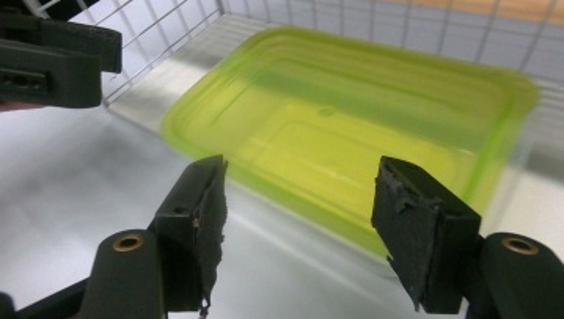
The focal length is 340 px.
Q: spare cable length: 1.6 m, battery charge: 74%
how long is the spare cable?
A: the spare cable is 1.6 m long.
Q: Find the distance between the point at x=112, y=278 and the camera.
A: ~5.8 cm
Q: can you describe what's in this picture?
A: a robot gripper's black fingers are in front of a clear container with a yellow-green lid, with white wire mesh behind it.
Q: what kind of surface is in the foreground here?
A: it's a smooth, pale grey surface.
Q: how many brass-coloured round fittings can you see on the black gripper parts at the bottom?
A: two
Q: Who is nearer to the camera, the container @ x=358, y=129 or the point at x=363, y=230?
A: the point at x=363, y=230
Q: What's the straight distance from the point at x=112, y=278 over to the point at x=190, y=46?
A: ~29.0 cm
